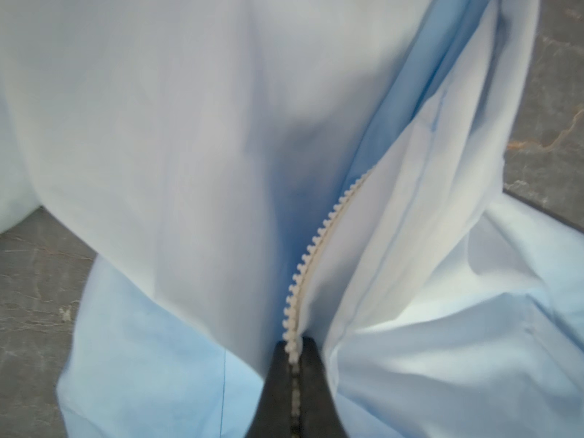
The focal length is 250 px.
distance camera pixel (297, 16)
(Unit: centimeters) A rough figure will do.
roughly 15cm
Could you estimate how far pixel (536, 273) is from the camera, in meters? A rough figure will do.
roughly 0.20m
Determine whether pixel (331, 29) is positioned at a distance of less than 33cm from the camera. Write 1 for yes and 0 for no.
1
